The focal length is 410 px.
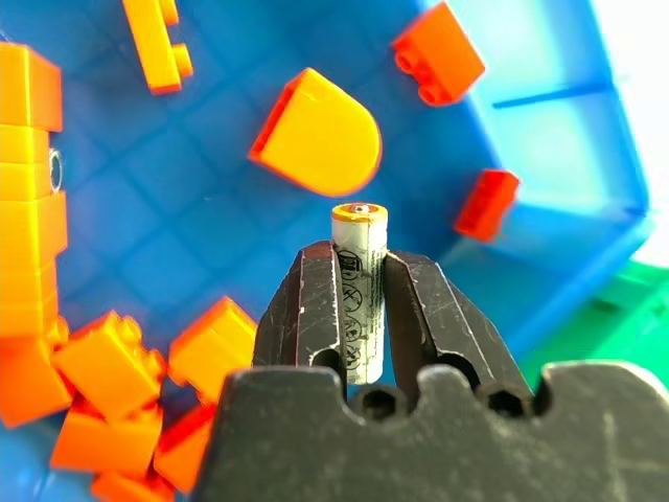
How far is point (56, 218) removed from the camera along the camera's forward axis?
132 millimetres

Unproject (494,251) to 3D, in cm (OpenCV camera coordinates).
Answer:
(7.2, 0.0, 17.8)

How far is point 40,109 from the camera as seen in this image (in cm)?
11.9

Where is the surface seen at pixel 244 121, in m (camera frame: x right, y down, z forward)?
(-0.031, -0.046, 0.149)

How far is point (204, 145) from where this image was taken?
0.480 ft

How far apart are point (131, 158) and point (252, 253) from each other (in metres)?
0.05

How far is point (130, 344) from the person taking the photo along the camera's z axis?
0.457ft

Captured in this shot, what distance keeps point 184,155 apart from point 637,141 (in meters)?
0.15

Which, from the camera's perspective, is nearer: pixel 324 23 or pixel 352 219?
pixel 352 219

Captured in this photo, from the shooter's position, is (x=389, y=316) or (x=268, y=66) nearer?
(x=389, y=316)

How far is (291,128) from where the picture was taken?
0.412ft

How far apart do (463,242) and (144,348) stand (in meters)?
0.14

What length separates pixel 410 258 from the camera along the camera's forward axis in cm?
9.9

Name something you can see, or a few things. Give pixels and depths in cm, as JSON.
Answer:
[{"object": "battery", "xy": [361, 267], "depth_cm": 10.3}]

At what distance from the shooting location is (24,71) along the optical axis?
0.11 metres

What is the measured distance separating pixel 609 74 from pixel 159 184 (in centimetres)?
15.1

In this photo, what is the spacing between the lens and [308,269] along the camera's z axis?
8.8cm
